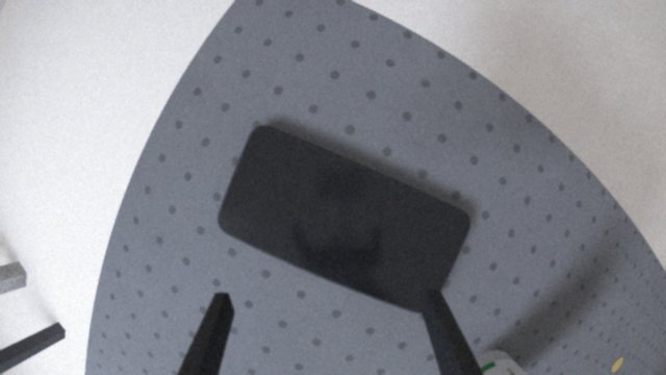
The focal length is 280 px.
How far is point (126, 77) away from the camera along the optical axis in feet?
3.411

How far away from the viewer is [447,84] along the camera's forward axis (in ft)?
0.583

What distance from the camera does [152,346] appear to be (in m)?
0.186

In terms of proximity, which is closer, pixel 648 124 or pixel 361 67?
pixel 361 67

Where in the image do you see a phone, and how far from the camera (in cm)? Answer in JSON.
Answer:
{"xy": [340, 220], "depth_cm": 17.3}

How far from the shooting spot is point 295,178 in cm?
17.3

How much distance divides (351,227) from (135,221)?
0.546 ft

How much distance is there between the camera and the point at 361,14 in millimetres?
179

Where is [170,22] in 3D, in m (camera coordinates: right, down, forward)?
(-0.769, -0.779, 1.031)

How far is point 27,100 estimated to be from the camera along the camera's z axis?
3.507 ft

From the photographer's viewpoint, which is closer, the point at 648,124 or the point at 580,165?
the point at 580,165

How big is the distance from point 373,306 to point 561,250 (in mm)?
162

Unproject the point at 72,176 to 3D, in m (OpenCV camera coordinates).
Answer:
(-1.377, -0.058, 1.055)

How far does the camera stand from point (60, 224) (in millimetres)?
1062

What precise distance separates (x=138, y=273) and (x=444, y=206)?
23.5cm

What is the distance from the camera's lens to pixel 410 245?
17.2 cm

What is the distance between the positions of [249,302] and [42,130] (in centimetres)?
198.5
